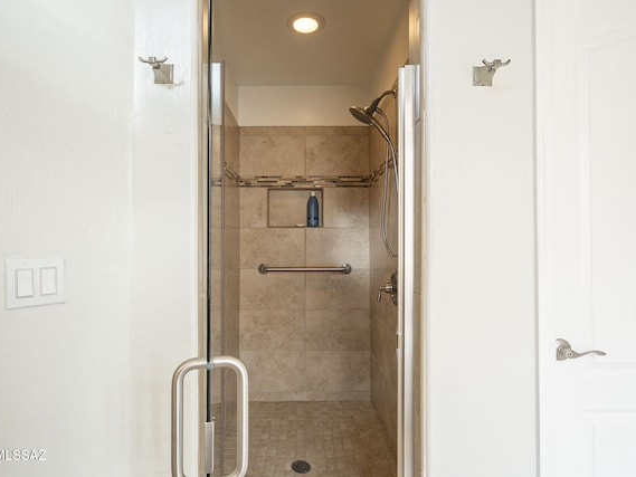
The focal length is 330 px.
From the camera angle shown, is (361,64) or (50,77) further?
(361,64)

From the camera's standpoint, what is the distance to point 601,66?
3.46 ft

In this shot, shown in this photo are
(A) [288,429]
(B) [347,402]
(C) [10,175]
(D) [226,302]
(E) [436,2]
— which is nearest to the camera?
(C) [10,175]

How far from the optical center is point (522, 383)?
40.2 inches

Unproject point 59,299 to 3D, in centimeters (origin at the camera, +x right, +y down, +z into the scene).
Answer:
(-67, 16, 83)

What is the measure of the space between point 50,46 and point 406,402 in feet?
4.67

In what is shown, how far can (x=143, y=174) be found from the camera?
0.94 m

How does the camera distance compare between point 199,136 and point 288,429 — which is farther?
point 288,429

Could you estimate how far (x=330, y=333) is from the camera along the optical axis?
262 centimetres

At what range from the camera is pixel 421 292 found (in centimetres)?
101

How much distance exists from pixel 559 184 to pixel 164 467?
145 cm

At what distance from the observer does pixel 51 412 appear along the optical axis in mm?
817

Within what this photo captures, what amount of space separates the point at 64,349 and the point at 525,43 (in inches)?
62.7

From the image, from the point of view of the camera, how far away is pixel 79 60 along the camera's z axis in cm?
87

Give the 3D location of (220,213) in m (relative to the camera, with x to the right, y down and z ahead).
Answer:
(-0.31, -0.08, 1.04)

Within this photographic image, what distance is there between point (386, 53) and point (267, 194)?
1.28 meters

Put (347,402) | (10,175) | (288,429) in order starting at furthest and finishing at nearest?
(347,402), (288,429), (10,175)

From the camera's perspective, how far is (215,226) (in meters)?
0.82

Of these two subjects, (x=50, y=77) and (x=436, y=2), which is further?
(x=436, y=2)

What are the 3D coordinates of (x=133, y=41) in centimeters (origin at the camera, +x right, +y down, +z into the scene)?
(-54, -57, 94)

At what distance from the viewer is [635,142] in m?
1.06

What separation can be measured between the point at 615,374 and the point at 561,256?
404 mm

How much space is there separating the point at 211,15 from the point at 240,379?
80cm
